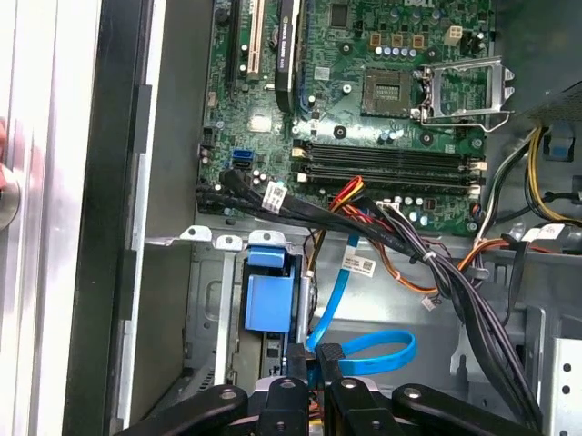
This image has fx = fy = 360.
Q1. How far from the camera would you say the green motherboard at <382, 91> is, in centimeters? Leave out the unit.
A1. 31.5

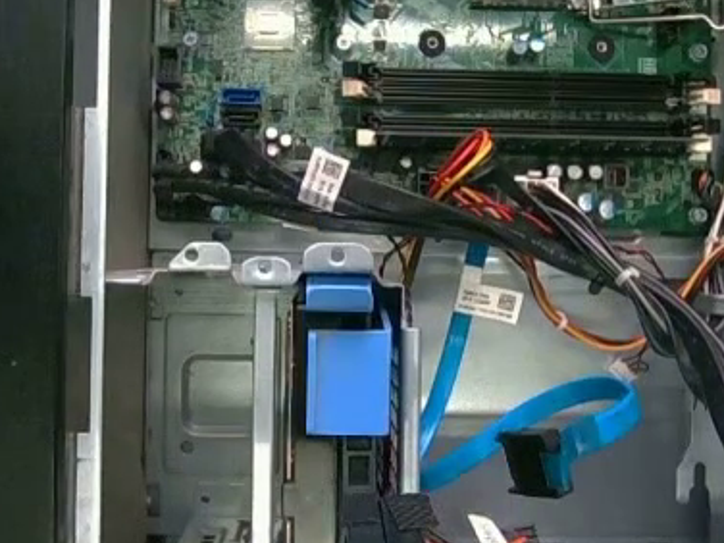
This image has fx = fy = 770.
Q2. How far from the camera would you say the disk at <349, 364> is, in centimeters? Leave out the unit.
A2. 19.3

